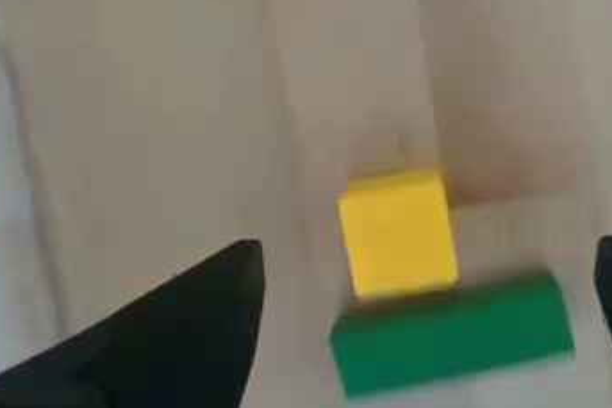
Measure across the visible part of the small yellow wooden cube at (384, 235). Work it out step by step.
Physical size ≈ 2.9 cm
Endpoints: (345, 242), (451, 224)
Size in pixels = sqrt((451 - 345)^2 + (242 - 224)^2) = 108 px
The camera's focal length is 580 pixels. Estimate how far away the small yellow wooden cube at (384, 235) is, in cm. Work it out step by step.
Depth = focal length * physical size / size in pixels = 580 * 2.9 / 108 = 15.6 cm
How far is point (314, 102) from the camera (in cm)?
18.4
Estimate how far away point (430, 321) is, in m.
0.17
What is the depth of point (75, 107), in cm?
19.1
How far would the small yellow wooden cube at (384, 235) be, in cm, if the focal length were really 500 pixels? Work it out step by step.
Depth = focal length * physical size / size in pixels = 500 * 2.9 / 108 = 13.4 cm
